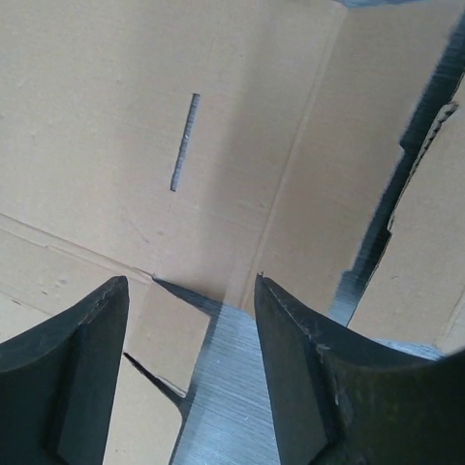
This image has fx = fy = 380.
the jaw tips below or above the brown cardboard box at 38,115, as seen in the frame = below
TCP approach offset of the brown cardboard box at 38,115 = 5.9 inches
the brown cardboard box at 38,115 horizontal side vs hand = left
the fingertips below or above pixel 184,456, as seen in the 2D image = above
